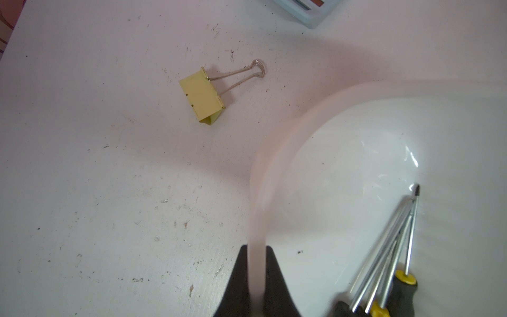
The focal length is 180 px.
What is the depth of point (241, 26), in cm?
22.9
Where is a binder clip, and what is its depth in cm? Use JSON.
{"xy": [205, 99], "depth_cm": 19.3}
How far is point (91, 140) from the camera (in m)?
0.217
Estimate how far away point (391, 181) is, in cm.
14.0
